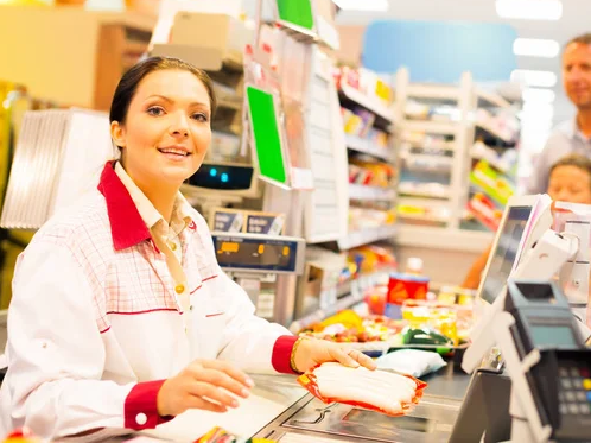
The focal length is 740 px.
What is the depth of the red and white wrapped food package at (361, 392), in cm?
175.8
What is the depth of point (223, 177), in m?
3.000
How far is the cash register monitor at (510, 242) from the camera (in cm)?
174.4
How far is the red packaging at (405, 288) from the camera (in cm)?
358.0
